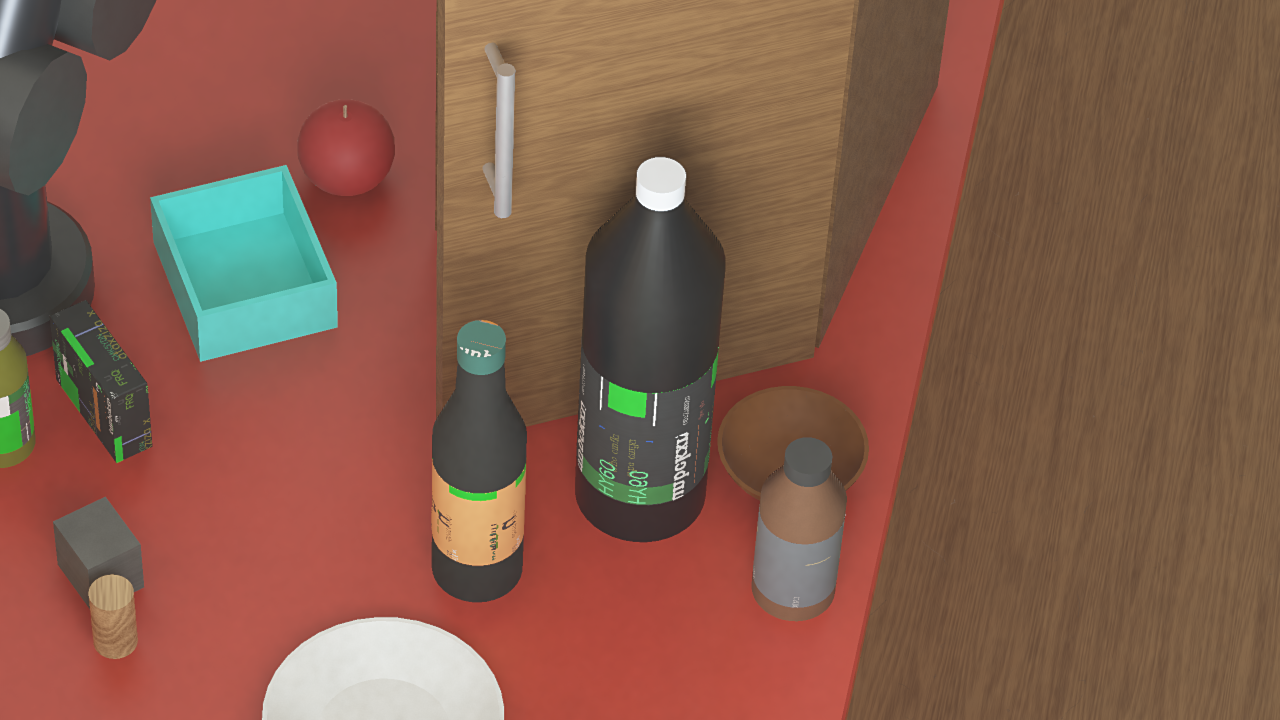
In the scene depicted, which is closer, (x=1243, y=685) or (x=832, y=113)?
(x=832, y=113)

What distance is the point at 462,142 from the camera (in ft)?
8.337

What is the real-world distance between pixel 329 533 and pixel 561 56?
0.396 metres

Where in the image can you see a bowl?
(783, 421)

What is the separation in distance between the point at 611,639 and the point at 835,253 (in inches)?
12.49

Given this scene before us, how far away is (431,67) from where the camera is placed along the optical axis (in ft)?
9.830

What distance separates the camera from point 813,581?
8.714 ft

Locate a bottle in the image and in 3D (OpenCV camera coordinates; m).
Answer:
[648, 362], at (0.005, 0.002, 2.581)

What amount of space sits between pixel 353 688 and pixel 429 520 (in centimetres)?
14.8

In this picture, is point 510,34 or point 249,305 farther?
point 249,305

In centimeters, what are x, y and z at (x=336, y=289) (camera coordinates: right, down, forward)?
(-20.7, -4.8, 280.2)

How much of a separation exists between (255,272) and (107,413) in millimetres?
191

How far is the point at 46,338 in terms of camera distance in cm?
279.6

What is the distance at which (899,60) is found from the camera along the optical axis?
280.3 centimetres

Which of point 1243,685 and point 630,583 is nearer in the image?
point 630,583

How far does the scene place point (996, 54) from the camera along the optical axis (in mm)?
4168

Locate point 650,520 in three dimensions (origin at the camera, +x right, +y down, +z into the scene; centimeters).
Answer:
(0.7, 10.6, 270.5)

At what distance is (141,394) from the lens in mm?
2711

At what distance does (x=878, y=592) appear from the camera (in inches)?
146.52
